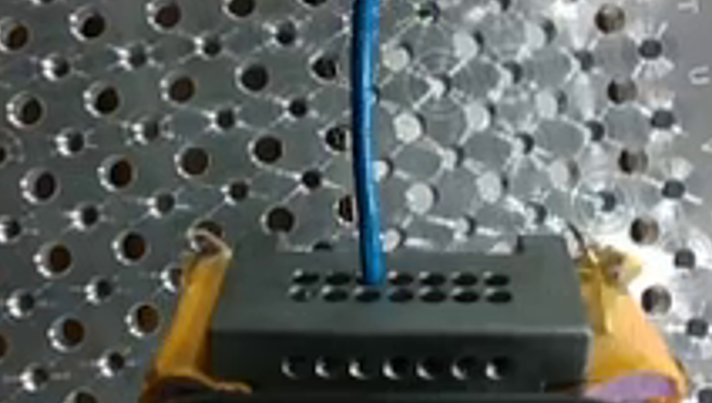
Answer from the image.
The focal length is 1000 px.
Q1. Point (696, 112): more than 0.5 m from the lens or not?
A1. no

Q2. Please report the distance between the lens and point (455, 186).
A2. approx. 0.275 m

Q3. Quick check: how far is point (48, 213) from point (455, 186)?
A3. approx. 0.108 m

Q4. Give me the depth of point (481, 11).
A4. approx. 0.275 m

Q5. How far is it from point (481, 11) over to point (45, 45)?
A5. approx. 0.116 m

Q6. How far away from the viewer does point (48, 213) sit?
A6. approx. 0.269 m

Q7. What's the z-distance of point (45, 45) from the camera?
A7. approx. 0.269 m

